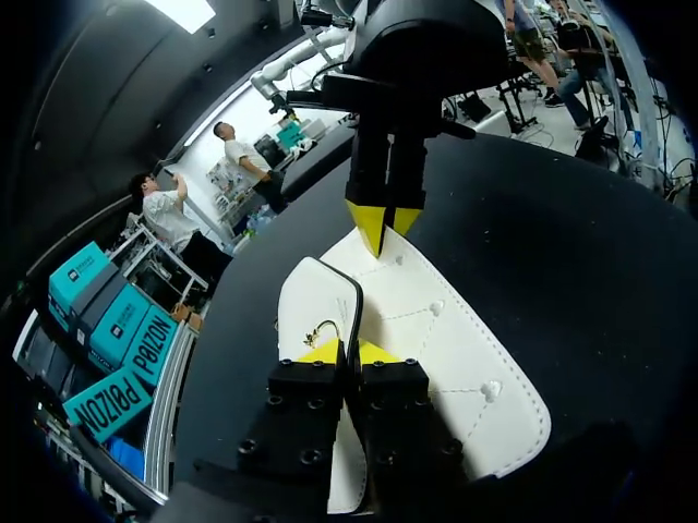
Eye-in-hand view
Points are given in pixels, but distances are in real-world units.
As the crow flies, the spot at pixel x=505, y=271 to the spot at pixel x=154, y=288 is 3.67m.
As the crow flies, the spot at pixel x=151, y=264 to the spot at pixel x=215, y=213 is 2.16m.
As the crow flies, the spot at pixel x=269, y=120 to the spot at pixel x=305, y=243 is 4.81m.
The spot at pixel x=151, y=264 appears at a camera distance of 2.51m.
